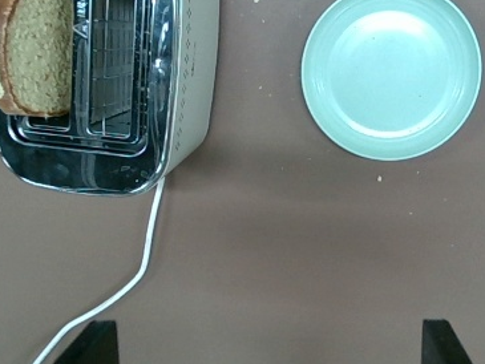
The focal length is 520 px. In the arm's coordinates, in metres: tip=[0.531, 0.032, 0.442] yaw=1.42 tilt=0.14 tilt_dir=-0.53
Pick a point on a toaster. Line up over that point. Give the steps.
Toaster: at (187, 38)
Where the gripper would land: (315, 108)
Gap right in the image ≈ -0.106 m
Gap up in the image ≈ 0.085 m
Image right, in the arm's axes = (cos(yaw), sin(yaw)) = (cos(1.42), sin(1.42)) = (0.150, 0.989)
Image up, in the arm's axes = (-sin(yaw), cos(yaw)) = (-0.989, 0.150)
Move = gap right * image right + gap up * image up = -0.106 * (0.150, 0.989) + 0.085 * (-0.989, 0.150) = (-0.100, -0.092) m
New position = tip + move = (0.531, 0.032) + (-0.100, -0.092) = (0.431, -0.060) m
Length of the move = sqrt((-0.100)^2 + (-0.092)^2) = 0.136 m
Already lined up (within 0.02 m)? 0.136 >= 0.02, so no
